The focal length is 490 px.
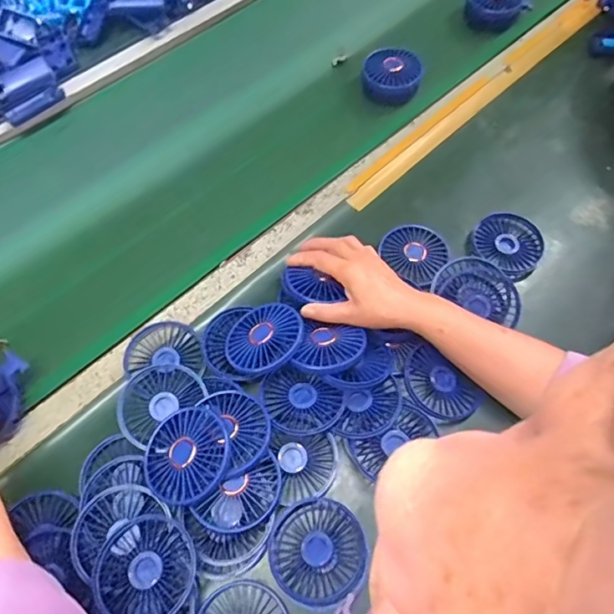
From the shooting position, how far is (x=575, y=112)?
0.73 metres

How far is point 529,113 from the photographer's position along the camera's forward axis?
0.72m

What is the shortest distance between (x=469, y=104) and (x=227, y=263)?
434 mm

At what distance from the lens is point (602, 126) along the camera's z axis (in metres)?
0.71

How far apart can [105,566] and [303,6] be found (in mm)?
859

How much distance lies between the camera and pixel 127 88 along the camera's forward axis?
2.587 feet

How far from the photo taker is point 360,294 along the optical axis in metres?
0.52

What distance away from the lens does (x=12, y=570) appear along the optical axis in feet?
1.11

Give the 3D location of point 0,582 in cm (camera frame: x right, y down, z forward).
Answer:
(-20.5, 18.4, 33.0)

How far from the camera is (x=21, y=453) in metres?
0.51

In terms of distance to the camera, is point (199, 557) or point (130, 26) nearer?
point (199, 557)

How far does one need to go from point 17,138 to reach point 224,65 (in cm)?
34.1

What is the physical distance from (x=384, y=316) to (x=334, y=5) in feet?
2.78

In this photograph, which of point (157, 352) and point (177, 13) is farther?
point (177, 13)

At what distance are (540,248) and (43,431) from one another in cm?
60.6

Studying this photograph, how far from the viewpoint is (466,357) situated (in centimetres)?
50.2

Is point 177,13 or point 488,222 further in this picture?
point 177,13

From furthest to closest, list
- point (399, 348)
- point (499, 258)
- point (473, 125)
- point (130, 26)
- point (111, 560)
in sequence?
point (130, 26)
point (473, 125)
point (499, 258)
point (399, 348)
point (111, 560)

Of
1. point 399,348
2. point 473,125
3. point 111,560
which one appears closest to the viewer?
point 111,560

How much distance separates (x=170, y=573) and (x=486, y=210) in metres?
0.56

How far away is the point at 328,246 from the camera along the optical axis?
0.56 meters

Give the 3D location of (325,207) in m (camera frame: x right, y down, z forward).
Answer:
(0.025, -0.129, 0.643)

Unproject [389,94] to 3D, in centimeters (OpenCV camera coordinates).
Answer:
(11.8, -30.5, 70.7)
